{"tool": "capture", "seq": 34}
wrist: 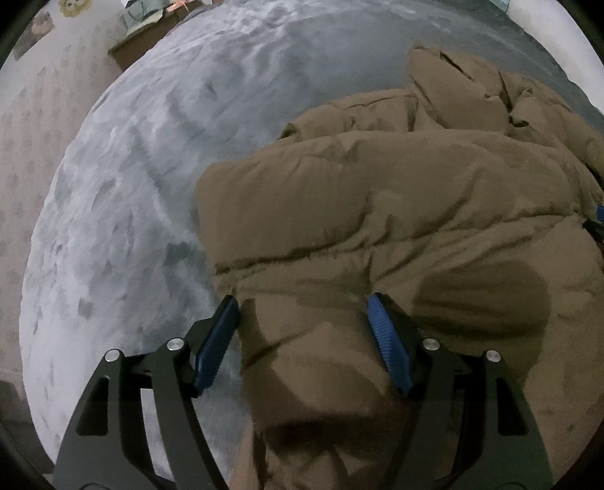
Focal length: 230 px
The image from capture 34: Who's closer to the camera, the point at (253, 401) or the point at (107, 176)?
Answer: point at (253, 401)
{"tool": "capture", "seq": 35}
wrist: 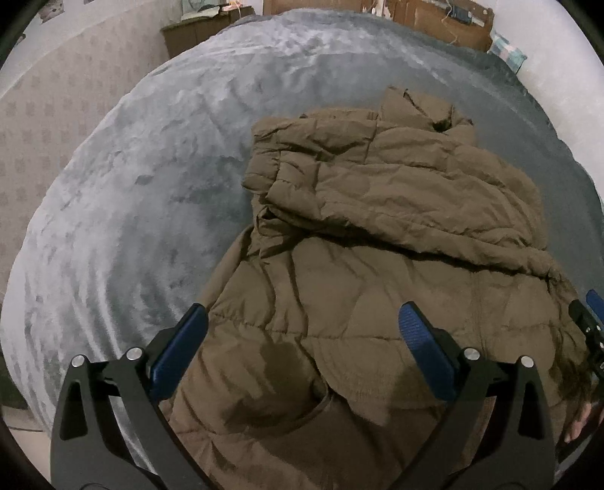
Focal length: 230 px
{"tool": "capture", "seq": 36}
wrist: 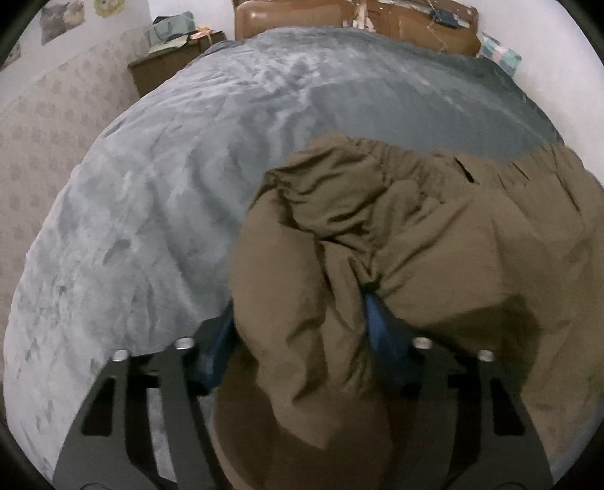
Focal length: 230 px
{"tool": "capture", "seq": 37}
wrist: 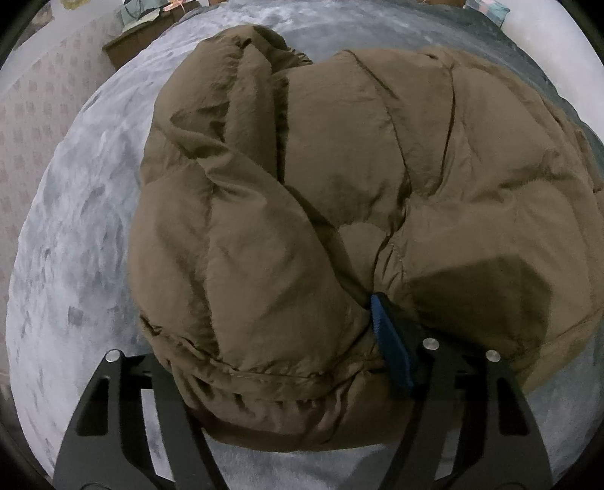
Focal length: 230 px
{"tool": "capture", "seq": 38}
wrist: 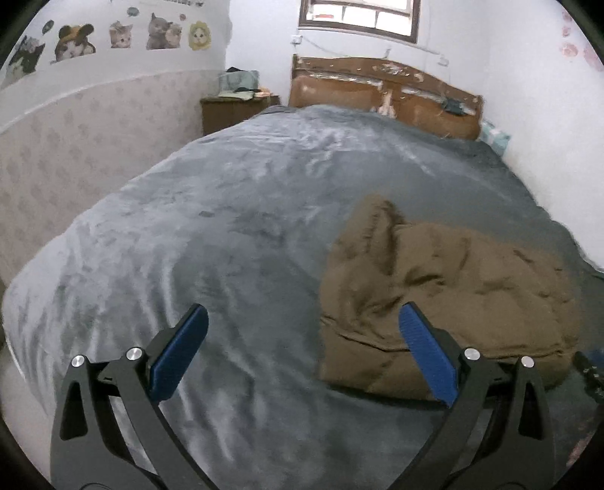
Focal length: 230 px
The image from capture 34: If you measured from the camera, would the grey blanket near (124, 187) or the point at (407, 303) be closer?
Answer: point at (407, 303)
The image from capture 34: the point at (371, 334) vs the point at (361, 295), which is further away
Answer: point at (361, 295)
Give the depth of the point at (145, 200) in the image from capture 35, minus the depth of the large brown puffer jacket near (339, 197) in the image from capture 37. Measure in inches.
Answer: 5.1
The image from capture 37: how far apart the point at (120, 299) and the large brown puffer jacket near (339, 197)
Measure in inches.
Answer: 7.6
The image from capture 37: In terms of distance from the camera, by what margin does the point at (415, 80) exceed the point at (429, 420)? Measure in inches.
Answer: 3.7
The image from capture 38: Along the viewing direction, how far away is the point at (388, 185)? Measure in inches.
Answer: 28.0
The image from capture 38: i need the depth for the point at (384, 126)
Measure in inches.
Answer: 58.1
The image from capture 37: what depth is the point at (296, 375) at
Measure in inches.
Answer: 2.5
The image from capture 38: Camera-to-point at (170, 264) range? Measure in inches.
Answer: 14.1
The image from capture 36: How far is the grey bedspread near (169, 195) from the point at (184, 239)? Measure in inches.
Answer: 3.5
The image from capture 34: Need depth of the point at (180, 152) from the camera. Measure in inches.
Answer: 7.6
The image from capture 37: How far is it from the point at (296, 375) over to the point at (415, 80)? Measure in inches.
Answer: 7.9
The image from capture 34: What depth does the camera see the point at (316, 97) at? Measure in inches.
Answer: 7.9
